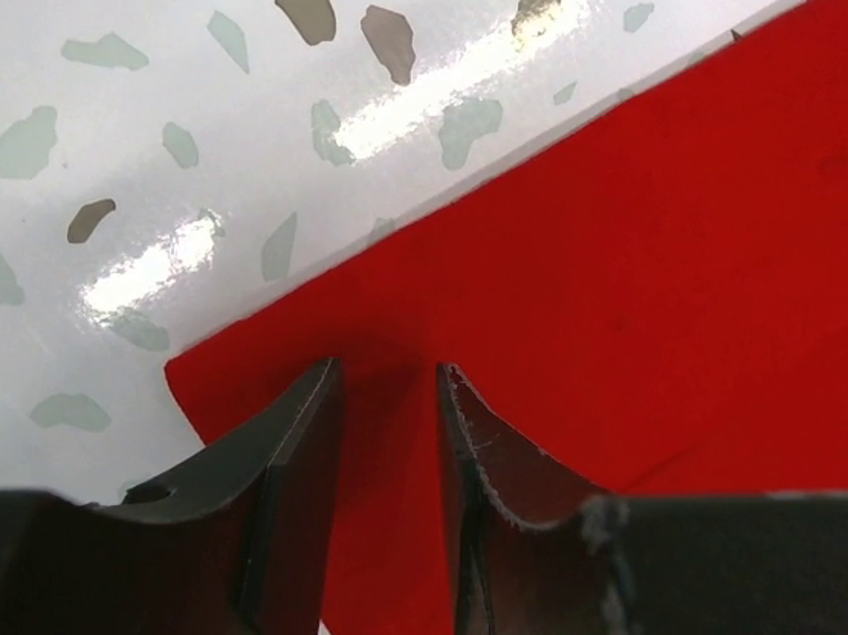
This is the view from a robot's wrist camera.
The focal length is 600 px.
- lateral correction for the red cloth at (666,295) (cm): 8.2 to the right
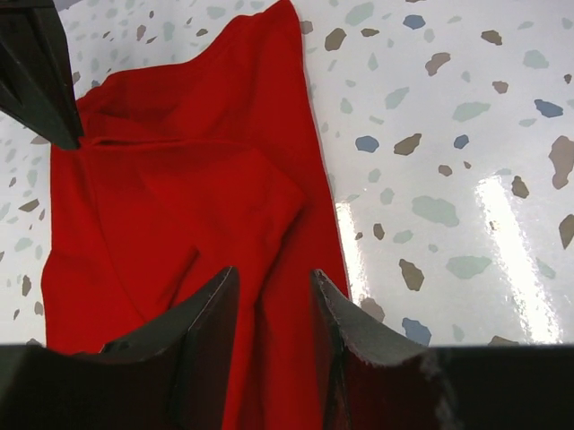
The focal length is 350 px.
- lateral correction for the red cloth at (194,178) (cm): 6.3 to the left
